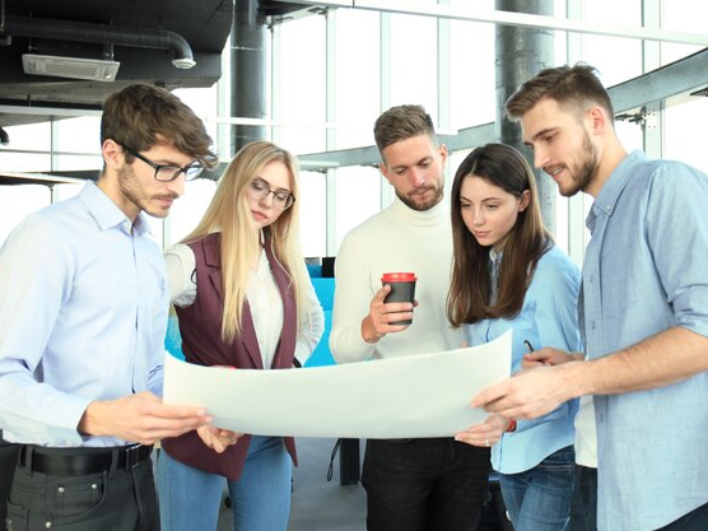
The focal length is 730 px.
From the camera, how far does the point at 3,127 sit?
38.8 ft

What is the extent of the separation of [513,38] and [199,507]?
545cm

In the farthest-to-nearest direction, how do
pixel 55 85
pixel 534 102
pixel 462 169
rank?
pixel 55 85 > pixel 462 169 > pixel 534 102

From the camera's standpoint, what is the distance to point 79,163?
1249cm

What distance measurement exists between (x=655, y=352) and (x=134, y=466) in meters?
1.02

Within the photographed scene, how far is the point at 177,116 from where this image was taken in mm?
1505

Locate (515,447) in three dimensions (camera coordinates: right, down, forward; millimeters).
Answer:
(359, 406, 1618)

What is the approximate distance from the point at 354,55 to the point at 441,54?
5.63 feet

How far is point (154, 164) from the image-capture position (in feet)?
4.88

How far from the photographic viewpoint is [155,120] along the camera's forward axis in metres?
1.48

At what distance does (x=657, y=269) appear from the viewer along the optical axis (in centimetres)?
122

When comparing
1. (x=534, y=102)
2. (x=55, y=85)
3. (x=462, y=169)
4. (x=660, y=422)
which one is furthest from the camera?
(x=55, y=85)

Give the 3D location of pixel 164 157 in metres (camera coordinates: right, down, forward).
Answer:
(-0.38, -0.22, 1.49)

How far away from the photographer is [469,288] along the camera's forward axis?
1.80 meters

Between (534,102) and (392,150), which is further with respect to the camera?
(392,150)

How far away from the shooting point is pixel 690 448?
1198mm

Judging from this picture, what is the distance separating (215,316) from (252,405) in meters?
0.65

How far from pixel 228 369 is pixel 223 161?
341 inches

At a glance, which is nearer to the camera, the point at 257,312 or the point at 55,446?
the point at 55,446

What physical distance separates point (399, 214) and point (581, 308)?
0.69m

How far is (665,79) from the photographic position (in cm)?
693

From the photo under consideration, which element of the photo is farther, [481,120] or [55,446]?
[481,120]

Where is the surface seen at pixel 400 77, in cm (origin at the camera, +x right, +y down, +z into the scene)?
(70, -284, 1099)
